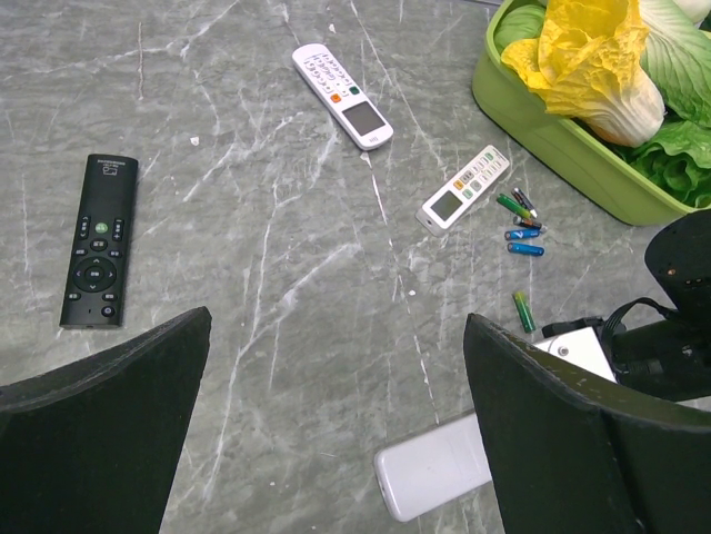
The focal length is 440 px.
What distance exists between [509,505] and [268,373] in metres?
0.275

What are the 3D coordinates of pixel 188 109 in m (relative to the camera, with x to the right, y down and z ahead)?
(-0.166, -0.160, 0.432)

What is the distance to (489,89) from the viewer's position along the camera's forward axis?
0.533 m

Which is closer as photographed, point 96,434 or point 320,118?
point 96,434

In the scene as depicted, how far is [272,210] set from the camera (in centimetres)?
41.7

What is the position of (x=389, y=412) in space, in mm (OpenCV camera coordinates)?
(31, 123, 375)

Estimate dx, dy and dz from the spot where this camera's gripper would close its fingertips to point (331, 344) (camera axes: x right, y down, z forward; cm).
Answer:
(-1.4, 4.8, 23.4)

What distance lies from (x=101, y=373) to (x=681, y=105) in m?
0.645

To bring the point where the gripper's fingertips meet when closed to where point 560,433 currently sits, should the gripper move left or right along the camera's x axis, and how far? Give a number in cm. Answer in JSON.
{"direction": "right", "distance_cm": 4.4}

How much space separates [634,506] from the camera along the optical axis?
62 mm

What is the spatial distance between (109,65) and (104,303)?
0.829 feet

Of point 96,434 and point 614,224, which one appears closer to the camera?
point 96,434

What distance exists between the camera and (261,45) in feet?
1.630

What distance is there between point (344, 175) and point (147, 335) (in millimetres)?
367

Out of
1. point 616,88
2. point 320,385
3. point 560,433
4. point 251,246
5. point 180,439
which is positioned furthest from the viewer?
point 616,88

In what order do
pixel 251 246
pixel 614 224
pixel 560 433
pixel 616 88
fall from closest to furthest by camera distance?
pixel 560 433, pixel 251 246, pixel 616 88, pixel 614 224

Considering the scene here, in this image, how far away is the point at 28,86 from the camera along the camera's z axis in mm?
390

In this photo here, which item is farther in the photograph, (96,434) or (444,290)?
(444,290)

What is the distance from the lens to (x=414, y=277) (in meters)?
0.437

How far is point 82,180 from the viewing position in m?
0.371

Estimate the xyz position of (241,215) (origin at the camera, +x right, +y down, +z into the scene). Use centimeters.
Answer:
(-10.5, -5.1, 40.5)

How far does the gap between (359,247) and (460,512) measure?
0.819ft

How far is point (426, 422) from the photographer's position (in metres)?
0.382

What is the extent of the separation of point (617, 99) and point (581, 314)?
0.233 metres

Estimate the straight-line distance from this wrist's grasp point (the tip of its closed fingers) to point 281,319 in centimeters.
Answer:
23.7

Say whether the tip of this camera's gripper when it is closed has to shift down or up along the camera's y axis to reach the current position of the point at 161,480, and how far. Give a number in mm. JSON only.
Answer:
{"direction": "down", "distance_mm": 37}

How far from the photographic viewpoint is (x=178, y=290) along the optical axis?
361 millimetres
